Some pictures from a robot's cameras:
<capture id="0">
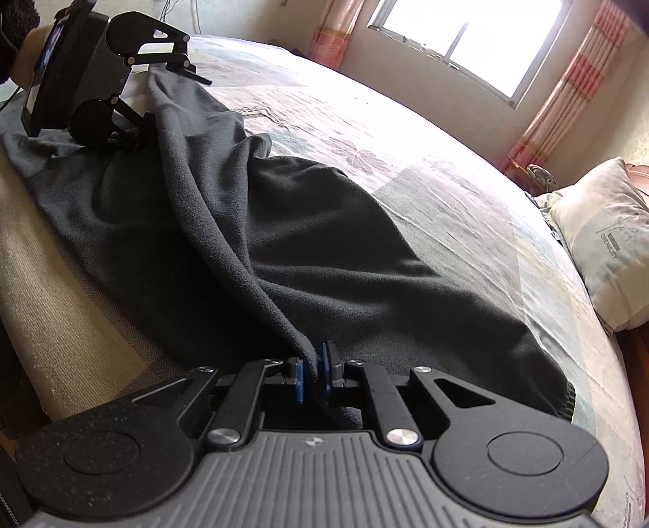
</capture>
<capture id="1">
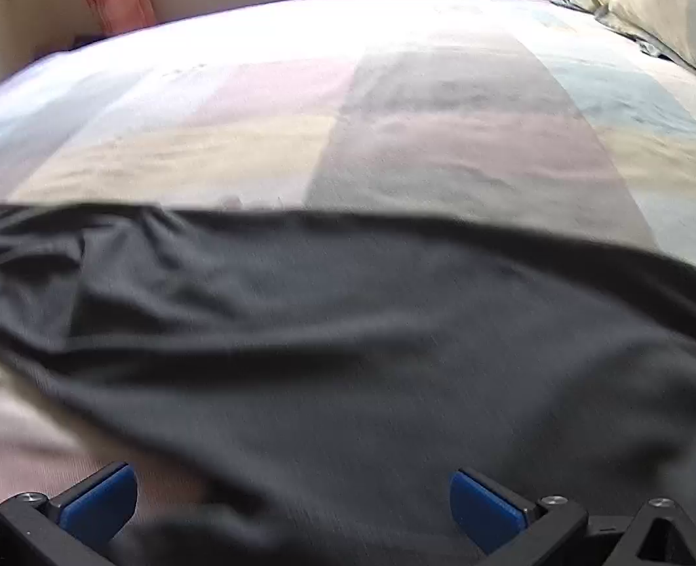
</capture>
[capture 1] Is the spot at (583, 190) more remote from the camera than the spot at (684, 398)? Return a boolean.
True

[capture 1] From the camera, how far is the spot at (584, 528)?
7.8 cm

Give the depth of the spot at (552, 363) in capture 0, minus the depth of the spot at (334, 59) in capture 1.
-42.1 cm

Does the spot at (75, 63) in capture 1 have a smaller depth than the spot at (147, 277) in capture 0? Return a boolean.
False

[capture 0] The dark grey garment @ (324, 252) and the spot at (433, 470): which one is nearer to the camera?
The spot at (433, 470)

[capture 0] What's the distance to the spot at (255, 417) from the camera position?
6.8 cm

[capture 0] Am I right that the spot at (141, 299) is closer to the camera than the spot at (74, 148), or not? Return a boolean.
True

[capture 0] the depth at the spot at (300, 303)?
16.5 cm

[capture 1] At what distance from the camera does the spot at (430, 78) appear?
51.4 cm

